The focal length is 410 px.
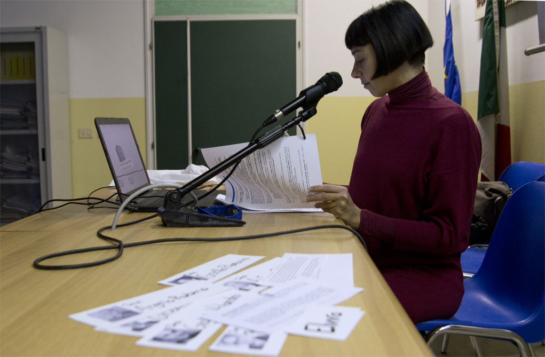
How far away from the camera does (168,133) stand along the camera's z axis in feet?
11.2

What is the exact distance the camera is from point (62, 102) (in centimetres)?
335

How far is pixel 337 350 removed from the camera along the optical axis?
44cm

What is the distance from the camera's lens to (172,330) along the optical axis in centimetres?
48

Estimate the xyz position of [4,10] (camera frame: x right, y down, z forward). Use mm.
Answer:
(-2236, -1396, 3434)

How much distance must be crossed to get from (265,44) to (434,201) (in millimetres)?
2644

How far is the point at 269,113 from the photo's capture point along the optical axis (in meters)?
3.38

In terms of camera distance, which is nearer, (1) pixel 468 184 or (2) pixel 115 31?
(1) pixel 468 184

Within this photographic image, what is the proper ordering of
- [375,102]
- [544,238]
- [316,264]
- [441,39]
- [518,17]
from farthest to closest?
[441,39] > [518,17] > [375,102] > [544,238] > [316,264]

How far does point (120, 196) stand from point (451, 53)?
2.31 metres

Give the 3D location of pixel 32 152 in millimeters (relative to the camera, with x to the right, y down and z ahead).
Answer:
(-1938, -207, 3334)

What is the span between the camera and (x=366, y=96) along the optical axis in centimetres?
331

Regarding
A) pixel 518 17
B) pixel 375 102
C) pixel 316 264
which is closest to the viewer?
pixel 316 264

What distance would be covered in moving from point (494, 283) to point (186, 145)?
2.72 meters

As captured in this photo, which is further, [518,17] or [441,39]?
[441,39]

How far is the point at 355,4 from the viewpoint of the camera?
329cm

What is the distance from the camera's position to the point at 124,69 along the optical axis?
3398mm

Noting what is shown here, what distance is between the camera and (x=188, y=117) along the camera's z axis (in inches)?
134

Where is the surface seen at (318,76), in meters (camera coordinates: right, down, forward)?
(0.38, -0.83, 3.35)

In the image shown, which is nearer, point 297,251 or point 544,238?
point 297,251

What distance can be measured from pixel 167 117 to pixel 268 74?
2.96ft

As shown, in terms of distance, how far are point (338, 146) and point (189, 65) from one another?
4.54 ft

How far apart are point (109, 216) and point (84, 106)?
263 centimetres
